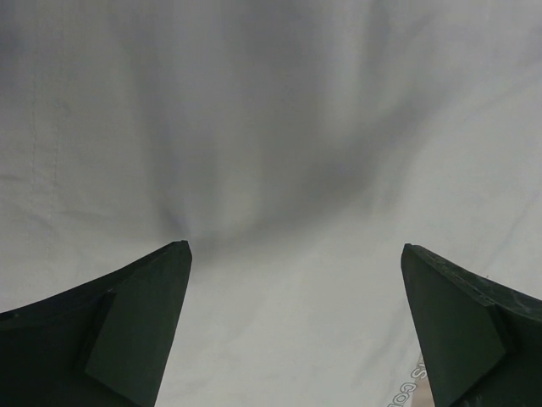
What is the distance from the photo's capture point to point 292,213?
15.9 cm

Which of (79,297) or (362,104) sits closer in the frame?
(79,297)

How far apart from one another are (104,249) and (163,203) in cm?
3.4

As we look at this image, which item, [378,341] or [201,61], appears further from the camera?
[378,341]

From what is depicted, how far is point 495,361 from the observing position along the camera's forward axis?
0.074 meters

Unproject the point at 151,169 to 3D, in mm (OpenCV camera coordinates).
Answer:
(-45, -13, 141)

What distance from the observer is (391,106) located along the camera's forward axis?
13.9 cm

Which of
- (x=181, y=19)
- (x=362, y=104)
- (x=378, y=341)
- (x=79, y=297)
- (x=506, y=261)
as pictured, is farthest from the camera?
(x=378, y=341)

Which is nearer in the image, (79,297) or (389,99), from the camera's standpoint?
(79,297)

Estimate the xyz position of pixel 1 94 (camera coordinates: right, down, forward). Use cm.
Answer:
(-8.5, -3.5, 12.3)

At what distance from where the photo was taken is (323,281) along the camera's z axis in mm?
183

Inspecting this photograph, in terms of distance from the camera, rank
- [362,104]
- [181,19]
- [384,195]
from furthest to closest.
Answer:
1. [384,195]
2. [362,104]
3. [181,19]

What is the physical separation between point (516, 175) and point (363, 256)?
8.2 cm

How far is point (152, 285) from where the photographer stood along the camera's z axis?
0.374 feet

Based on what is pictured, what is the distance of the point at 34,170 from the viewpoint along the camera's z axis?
0.137 meters

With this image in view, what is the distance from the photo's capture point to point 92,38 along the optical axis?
4.60 inches

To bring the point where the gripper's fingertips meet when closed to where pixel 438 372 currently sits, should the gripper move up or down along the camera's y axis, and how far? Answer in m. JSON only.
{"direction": "down", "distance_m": 0.033}

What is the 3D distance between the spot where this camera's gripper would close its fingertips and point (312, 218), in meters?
0.020

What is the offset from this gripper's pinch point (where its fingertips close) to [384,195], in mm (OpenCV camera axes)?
(41, -22, 11)

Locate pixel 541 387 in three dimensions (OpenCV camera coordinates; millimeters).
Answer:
(48, 33, 60)

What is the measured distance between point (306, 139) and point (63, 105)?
85 millimetres

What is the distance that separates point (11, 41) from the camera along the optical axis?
115mm

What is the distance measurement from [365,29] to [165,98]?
0.073 meters

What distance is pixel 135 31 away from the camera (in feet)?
0.384

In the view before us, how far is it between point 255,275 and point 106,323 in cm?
9.3

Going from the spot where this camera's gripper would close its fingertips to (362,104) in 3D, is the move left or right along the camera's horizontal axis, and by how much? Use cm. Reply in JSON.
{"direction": "right", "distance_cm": 2.5}

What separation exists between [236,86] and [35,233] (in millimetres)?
98
